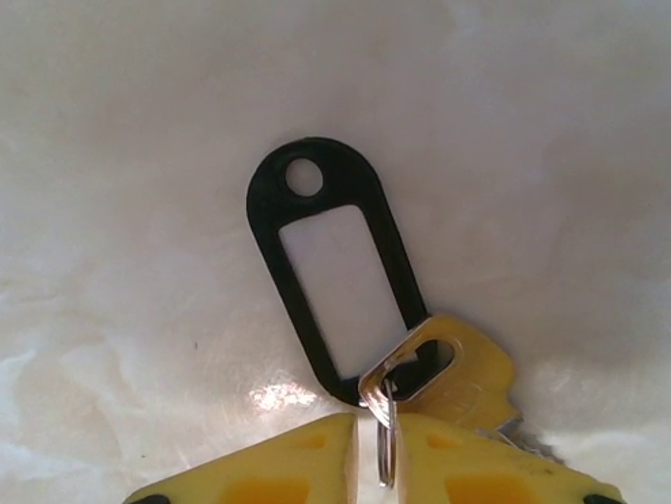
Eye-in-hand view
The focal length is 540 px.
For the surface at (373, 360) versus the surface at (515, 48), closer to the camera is the surface at (515, 48).
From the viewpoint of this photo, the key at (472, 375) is 91 millimeters away.
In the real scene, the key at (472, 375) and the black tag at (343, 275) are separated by 28 millimeters, point to point.
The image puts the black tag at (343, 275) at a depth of 91 millimeters.
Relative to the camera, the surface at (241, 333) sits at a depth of 99 millimeters.
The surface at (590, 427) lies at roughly 92 millimeters from the camera.
